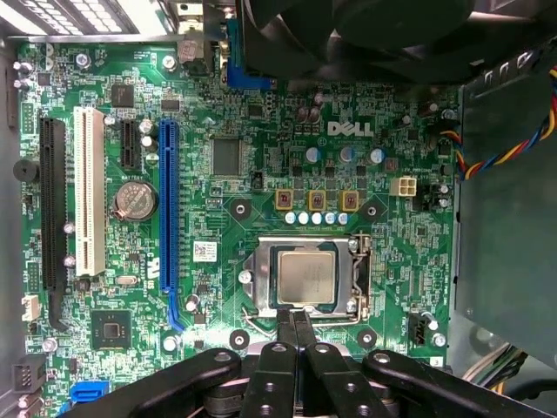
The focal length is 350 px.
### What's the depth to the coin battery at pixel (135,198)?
185 millimeters

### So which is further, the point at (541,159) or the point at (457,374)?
the point at (457,374)

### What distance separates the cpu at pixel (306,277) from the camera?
193 millimeters

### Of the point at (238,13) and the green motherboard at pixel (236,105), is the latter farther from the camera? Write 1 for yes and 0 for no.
1

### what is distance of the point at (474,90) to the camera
198 millimeters

